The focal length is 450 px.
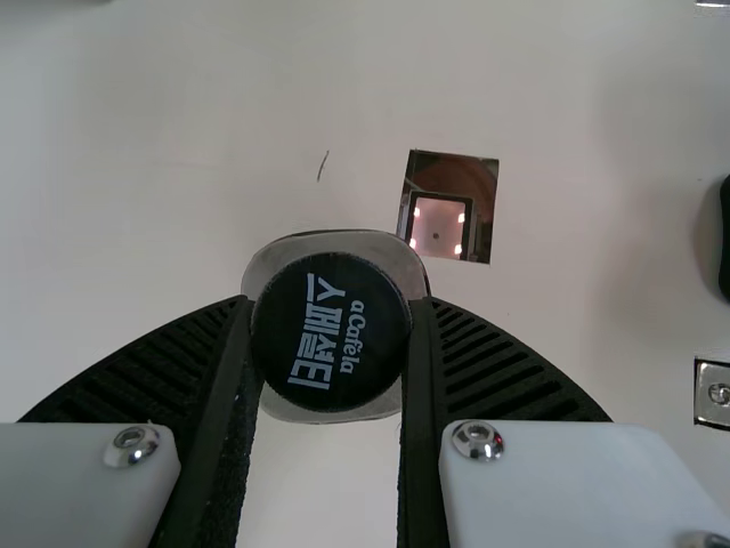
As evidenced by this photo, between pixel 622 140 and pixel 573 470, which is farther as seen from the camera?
pixel 622 140

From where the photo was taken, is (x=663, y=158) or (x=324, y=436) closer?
(x=324, y=436)

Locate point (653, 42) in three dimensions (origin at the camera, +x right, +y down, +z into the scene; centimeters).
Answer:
(19.9, -15.5, 30.4)

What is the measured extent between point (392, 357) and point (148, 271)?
0.785 feet

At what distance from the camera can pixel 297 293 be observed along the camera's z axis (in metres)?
0.11

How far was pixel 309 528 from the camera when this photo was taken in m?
0.26

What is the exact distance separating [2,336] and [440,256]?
29.1 cm

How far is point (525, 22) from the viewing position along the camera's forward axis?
31.2 cm

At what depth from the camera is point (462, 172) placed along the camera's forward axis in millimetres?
293

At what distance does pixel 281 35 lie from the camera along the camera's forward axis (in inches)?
12.63

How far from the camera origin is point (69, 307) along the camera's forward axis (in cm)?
29.1

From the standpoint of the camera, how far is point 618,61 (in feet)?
0.99

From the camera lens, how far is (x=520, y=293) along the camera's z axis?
10.87 inches

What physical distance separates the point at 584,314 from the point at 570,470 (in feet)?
0.77

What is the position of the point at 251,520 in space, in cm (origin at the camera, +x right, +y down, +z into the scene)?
(-6.7, 14.9, 26.0)

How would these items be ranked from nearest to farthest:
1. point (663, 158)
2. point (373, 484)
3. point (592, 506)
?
point (592, 506)
point (373, 484)
point (663, 158)

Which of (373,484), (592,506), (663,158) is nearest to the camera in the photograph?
(592,506)

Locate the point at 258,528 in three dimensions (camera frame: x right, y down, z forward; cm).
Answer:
(-6.3, 15.3, 25.9)

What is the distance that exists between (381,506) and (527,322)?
13.9cm

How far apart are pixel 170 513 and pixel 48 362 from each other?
0.28 metres

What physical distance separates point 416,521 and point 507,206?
0.25 meters

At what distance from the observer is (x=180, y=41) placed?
0.33 m
